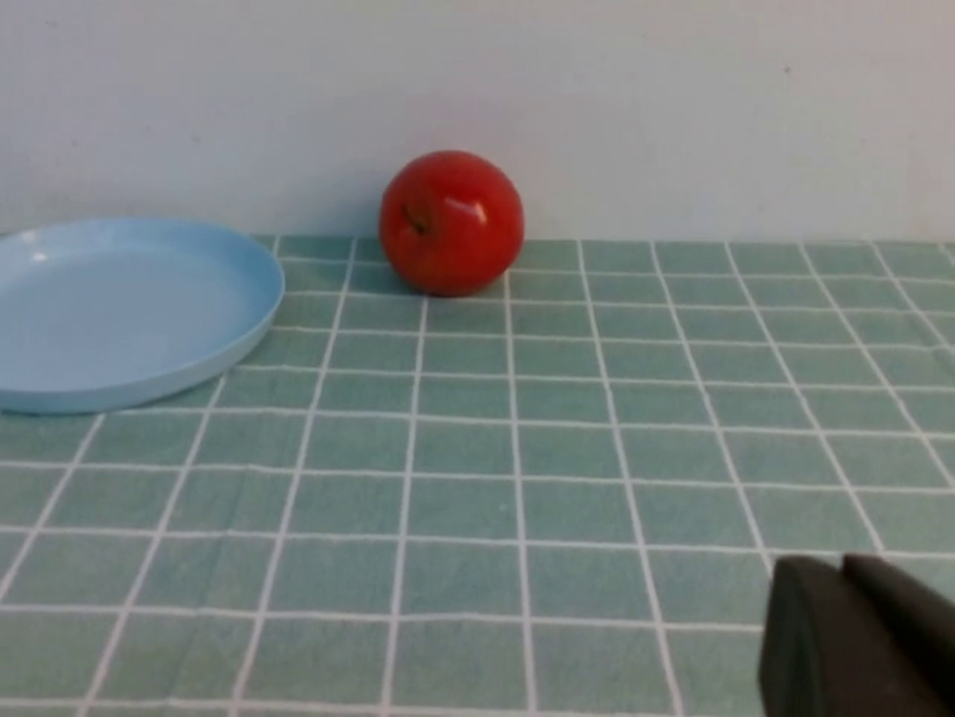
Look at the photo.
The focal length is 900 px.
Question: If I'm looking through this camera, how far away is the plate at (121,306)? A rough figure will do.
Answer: 46 cm.

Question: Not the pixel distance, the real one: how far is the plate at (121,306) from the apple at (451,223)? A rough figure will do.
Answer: Somewhere around 17 cm.

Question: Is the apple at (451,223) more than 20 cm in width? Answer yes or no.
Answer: No

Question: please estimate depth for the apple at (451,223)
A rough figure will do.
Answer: The depth is 45 cm.

